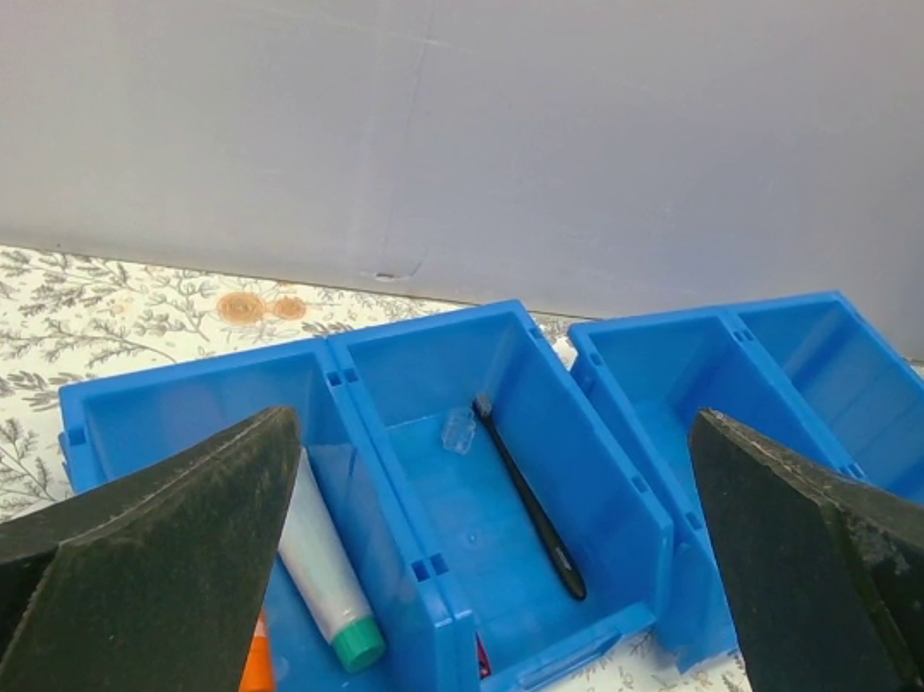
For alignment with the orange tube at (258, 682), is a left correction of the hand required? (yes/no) yes
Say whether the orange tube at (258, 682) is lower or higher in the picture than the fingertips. lower
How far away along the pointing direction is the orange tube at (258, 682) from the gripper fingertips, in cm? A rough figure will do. 1
